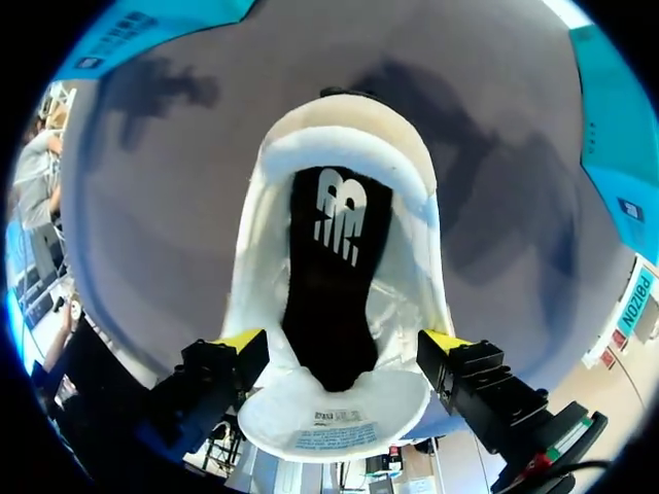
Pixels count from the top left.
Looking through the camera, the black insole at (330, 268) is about 5.4 inches away.
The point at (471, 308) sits 8.0 inches from the camera.
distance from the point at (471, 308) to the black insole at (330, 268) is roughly 6.7 inches
